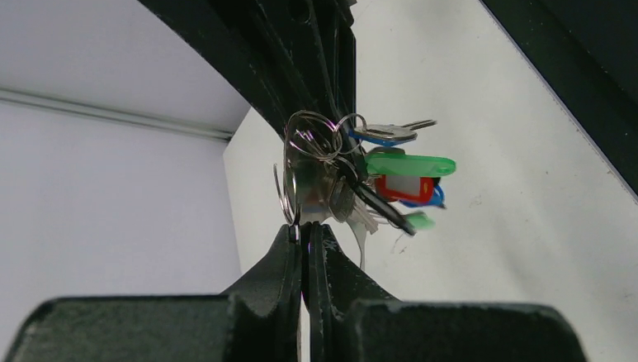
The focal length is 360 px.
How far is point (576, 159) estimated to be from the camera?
1.041 feet

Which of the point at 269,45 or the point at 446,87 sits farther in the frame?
the point at 446,87

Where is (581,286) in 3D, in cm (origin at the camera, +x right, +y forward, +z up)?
(22.4, 30.3, -9.0)

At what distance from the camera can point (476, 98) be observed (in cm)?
40.1

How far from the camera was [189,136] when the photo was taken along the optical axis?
0.893 meters

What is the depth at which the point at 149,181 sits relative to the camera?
2.583 feet

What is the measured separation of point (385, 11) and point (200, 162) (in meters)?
0.558

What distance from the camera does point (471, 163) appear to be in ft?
1.301

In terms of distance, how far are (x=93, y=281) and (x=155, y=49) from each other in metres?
0.455

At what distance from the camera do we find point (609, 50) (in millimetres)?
310

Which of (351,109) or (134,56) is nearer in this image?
(351,109)

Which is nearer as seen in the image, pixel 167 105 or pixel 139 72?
pixel 139 72

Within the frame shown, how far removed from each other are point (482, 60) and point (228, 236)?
0.636 meters

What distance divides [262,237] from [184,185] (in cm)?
23.4

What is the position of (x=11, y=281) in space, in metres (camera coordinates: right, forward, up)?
(-0.515, 0.583, -0.168)

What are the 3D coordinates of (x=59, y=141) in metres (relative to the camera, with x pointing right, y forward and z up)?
(-0.533, 0.723, 0.080)

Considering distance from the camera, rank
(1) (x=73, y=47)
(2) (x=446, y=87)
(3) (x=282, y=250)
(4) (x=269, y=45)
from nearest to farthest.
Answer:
(3) (x=282, y=250) < (4) (x=269, y=45) < (2) (x=446, y=87) < (1) (x=73, y=47)

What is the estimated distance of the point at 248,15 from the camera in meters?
0.132

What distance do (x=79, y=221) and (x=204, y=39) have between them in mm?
700

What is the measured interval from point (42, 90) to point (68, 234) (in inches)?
11.90

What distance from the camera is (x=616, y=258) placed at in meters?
0.287

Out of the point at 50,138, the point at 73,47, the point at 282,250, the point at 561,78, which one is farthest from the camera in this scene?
the point at 50,138

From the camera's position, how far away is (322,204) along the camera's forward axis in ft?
0.495
